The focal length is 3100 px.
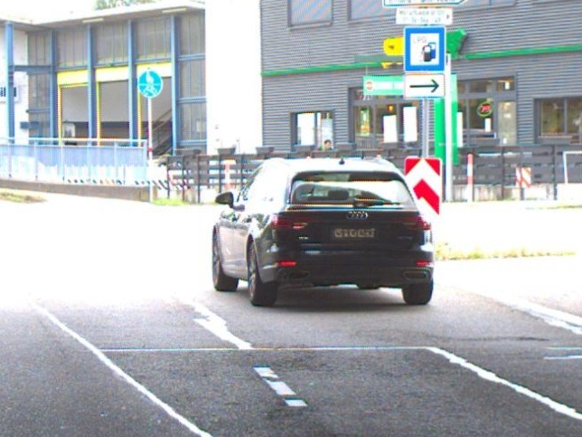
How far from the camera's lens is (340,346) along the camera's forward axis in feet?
81.0

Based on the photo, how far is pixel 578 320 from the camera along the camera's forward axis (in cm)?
2815

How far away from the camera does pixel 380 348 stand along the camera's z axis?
24172mm

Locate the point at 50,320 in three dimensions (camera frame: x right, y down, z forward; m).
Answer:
(-2.18, 0.92, 27.98)

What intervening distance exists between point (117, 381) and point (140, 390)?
2.60ft

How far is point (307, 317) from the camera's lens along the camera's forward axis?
28676 mm

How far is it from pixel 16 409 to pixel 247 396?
75.0 inches

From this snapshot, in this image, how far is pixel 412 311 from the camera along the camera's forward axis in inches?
1160

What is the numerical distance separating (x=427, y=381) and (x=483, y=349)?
2624 millimetres

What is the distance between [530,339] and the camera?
25660 mm

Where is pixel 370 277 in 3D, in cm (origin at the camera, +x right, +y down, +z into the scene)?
(73, 55, 2899)

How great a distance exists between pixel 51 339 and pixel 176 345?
3.85 feet

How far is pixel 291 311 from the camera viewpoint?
29399 mm

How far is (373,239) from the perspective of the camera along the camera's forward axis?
28.8m

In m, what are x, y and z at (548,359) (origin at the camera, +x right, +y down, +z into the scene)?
(1.94, 1.06, 23.42)

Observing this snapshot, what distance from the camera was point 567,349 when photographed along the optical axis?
24.6m
